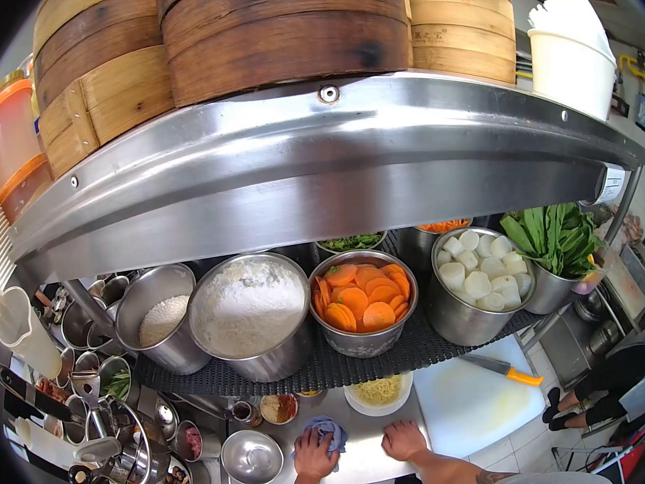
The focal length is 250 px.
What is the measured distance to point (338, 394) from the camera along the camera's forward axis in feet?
2.032

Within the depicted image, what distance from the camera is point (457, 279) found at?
266mm

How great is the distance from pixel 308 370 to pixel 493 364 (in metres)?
0.634

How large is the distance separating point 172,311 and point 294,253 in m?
0.228

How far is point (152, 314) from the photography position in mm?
336

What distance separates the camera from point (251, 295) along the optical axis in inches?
14.47

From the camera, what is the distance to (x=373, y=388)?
58.8 centimetres

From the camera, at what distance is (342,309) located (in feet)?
0.893

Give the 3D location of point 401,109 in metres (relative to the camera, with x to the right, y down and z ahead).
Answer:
(0.036, -0.061, 0.100)

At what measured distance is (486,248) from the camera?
0.303 m

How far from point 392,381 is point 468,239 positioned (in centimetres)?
47.6

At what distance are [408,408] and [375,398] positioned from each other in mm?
104

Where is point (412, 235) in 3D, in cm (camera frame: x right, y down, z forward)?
(15.2, -1.2, 40.4)

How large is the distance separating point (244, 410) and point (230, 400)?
11.0 cm

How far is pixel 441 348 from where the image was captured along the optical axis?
0.303 meters

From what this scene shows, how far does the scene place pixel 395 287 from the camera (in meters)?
0.299

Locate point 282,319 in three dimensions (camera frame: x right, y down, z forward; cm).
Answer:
(-5.8, 11.2, 34.5)
